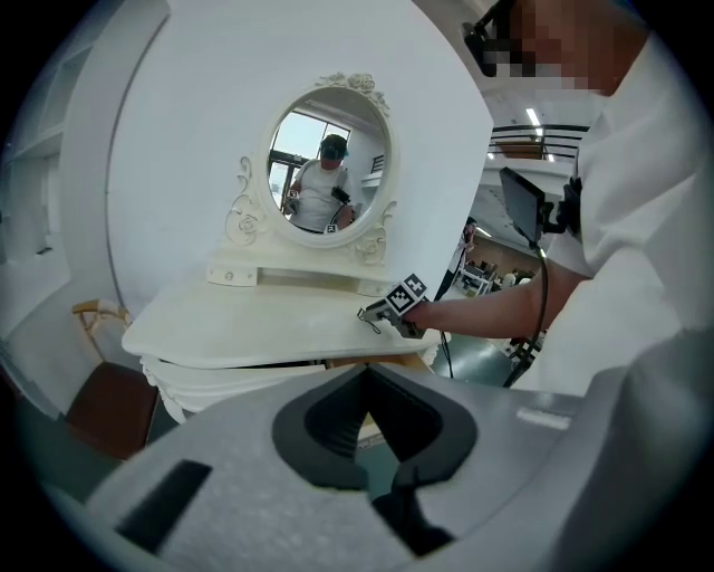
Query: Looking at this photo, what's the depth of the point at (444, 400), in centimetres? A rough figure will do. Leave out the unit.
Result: 6
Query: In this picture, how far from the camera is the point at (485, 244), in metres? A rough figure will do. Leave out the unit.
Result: 4.51
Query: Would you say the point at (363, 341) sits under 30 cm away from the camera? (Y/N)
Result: N
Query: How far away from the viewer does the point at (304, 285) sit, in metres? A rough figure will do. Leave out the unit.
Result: 0.64
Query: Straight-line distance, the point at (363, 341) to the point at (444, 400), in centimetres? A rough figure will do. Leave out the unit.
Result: 41
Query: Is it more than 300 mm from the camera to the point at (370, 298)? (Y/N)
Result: Y
